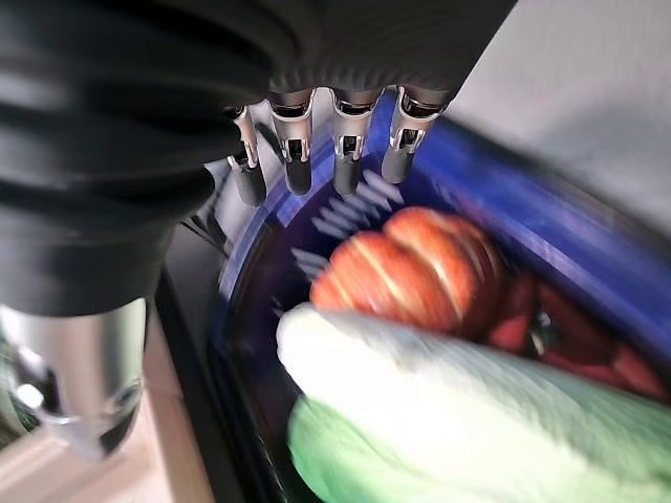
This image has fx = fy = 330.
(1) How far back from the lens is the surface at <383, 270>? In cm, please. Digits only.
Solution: 29.9
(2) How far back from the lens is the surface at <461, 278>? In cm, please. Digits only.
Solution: 28.1
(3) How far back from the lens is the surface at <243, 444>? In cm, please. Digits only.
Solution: 33.3
